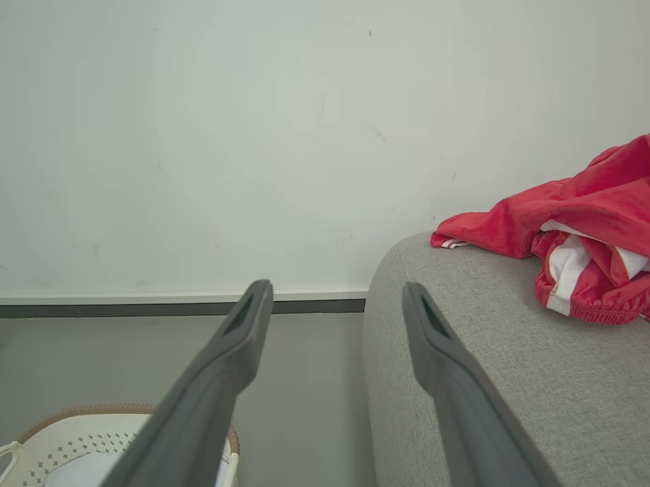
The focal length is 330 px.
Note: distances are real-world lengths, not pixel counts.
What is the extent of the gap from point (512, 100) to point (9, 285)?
1215 mm

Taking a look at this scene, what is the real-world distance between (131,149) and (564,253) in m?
0.732

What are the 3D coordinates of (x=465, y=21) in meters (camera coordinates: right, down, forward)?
(0.233, -0.370, 0.560)

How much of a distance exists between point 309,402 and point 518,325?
18.00 inches

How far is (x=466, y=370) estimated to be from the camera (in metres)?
0.073

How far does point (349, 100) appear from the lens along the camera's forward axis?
2.047 ft

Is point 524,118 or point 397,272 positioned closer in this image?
point 397,272

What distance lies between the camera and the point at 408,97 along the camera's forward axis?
0.616 meters

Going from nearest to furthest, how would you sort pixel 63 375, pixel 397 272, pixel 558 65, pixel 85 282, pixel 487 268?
pixel 487 268 → pixel 397 272 → pixel 558 65 → pixel 63 375 → pixel 85 282

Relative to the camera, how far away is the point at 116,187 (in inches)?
27.99

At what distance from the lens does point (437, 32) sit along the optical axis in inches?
22.42

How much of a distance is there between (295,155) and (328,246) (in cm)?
21.1

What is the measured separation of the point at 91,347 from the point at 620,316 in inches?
37.54

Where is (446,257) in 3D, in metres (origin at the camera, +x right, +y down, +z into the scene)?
(0.148, 0.017, 0.398)

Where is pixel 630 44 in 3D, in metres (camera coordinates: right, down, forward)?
(0.535, -0.353, 0.556)

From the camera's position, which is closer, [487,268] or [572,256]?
[572,256]

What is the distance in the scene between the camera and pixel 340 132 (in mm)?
648

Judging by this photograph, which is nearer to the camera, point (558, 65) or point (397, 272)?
point (397, 272)

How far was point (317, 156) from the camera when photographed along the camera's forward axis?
0.671 m

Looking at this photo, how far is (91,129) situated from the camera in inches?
26.00

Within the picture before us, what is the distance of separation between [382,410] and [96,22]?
0.744 metres

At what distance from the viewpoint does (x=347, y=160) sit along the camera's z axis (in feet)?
2.208

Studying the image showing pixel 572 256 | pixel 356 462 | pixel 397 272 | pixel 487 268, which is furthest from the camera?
pixel 356 462
